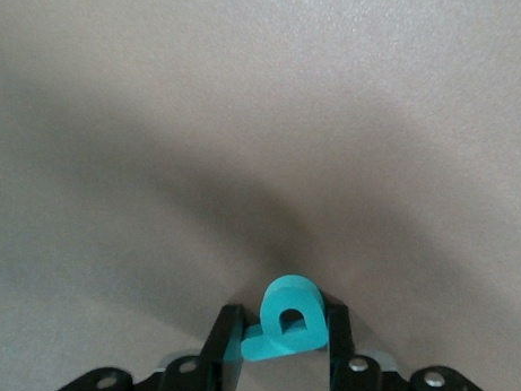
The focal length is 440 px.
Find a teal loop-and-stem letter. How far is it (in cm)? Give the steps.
Position in the image: (276, 338)
Opposite edges: (274, 281), (287, 354)
Size in pixels = √((287 - 274)² + (354 - 281)²) = 74 px
Physical size ≈ 2.4 cm
Depth = focal length × physical size / size in pixels = 440 × 2.4 / 74 = 14.3 cm
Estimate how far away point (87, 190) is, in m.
0.148
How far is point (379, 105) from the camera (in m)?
0.140
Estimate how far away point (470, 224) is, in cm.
14.7
